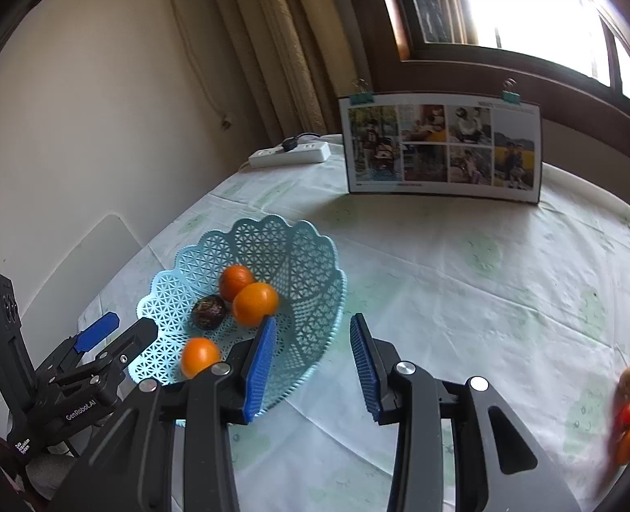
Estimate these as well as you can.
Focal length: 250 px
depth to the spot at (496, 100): 21.1 cm
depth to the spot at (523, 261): 19.8 cm
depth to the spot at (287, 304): 24.2 cm
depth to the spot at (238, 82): 70.3 cm
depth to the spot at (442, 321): 18.8 cm
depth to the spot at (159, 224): 70.1 cm
